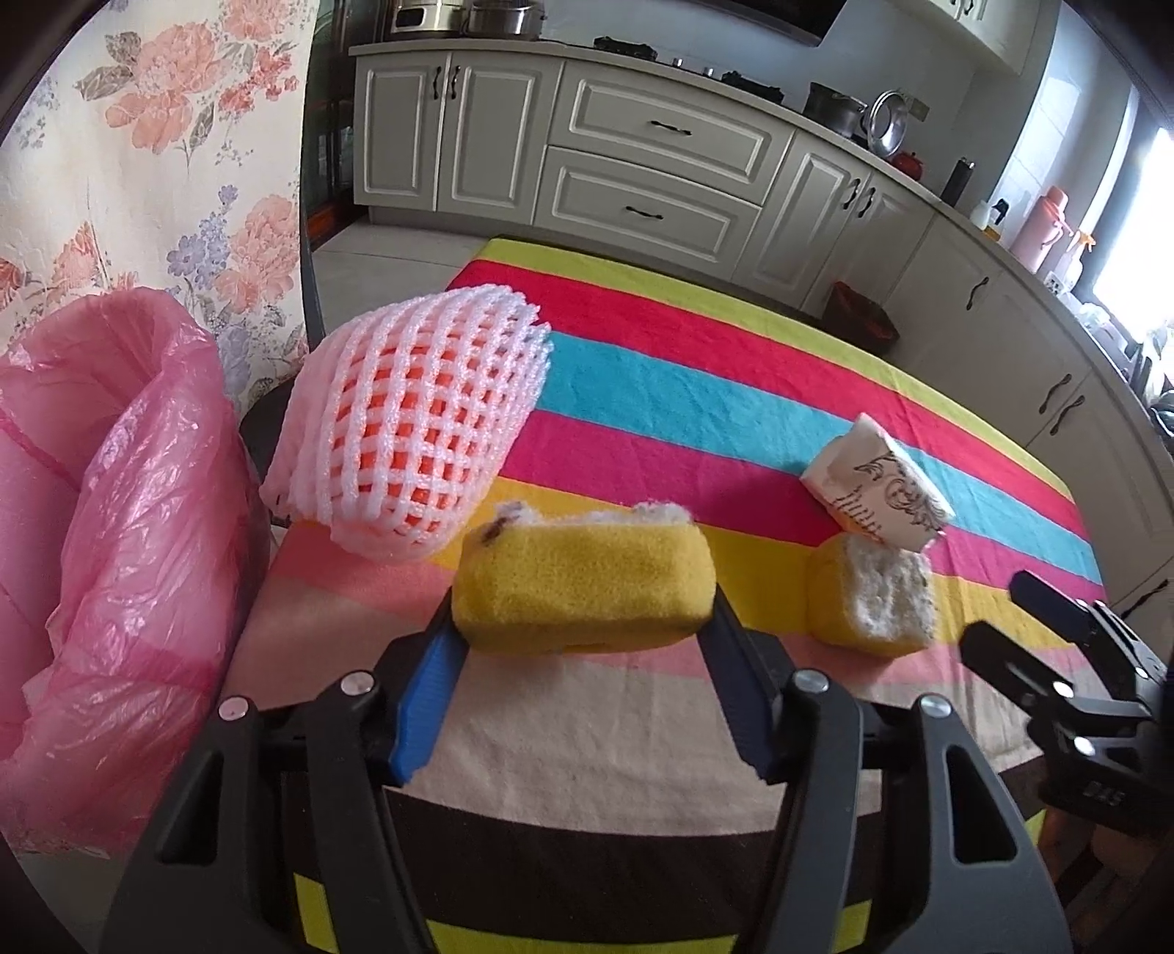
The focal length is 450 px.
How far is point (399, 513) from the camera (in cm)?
11.6
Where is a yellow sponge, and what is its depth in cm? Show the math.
Pixel: (629, 581)
Edges: (454, 579), (715, 579)
Apparent size = 715 − 454 = 261 px
Physical size ≈ 6.1 cm
Depth = focal length × physical size / apparent size = 450 × 6.1 / 261 = 10.5 cm
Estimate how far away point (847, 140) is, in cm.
92.1
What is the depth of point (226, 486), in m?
0.115
